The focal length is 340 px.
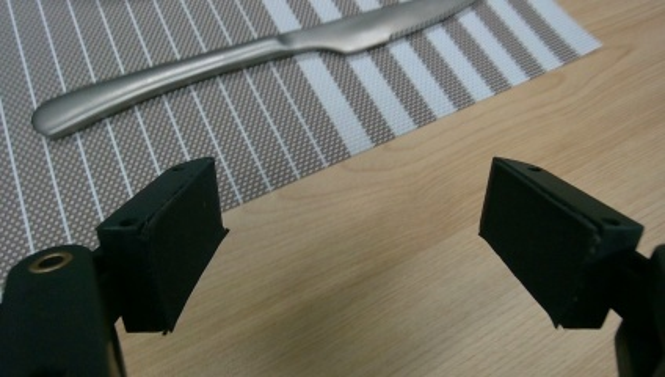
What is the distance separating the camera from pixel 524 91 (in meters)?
0.17

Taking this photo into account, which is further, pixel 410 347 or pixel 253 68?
pixel 253 68

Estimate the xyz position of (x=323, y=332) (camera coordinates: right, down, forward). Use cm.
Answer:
(-0.2, 5.1, 12.0)

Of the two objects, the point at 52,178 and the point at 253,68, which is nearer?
the point at 52,178

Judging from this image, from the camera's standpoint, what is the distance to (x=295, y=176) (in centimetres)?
14.2

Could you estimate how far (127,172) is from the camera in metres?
0.14

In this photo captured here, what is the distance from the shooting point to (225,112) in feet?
0.49

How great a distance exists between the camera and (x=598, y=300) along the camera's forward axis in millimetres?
69

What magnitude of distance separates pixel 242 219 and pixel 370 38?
0.11 metres

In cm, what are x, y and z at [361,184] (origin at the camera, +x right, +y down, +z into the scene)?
(1.3, -0.1, 14.3)

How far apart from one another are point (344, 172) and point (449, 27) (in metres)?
0.10

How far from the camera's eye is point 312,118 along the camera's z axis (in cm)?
15.2

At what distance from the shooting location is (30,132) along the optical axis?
0.14 meters

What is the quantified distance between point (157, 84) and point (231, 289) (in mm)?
94

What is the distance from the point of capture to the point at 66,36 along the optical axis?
159 mm

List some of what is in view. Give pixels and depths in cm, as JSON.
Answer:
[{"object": "knife", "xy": [234, 55], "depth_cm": 15.5}]

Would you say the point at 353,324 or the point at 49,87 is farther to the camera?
the point at 49,87

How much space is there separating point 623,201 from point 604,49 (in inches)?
3.51
